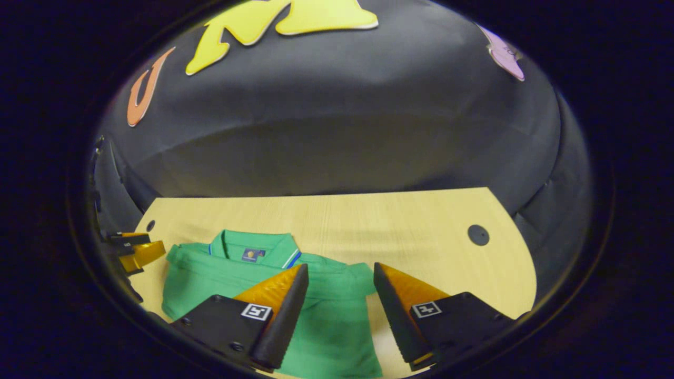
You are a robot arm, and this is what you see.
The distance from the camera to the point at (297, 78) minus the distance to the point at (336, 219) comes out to -4.8 in.
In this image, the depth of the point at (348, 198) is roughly 13.6 in.
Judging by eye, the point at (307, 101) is 8.2 in from the camera.
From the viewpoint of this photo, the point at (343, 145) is 10.5 in away.
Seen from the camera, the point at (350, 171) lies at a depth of 12.3 in.
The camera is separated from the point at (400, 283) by 3.9 in.
